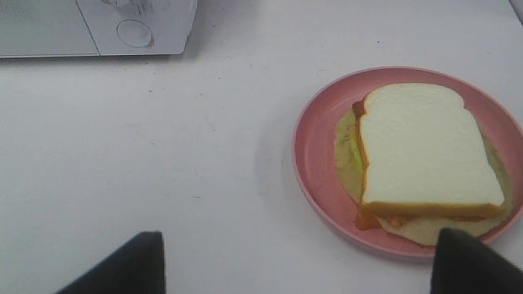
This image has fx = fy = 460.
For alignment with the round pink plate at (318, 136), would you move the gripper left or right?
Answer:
Right
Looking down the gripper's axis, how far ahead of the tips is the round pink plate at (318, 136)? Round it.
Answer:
~0.31 m
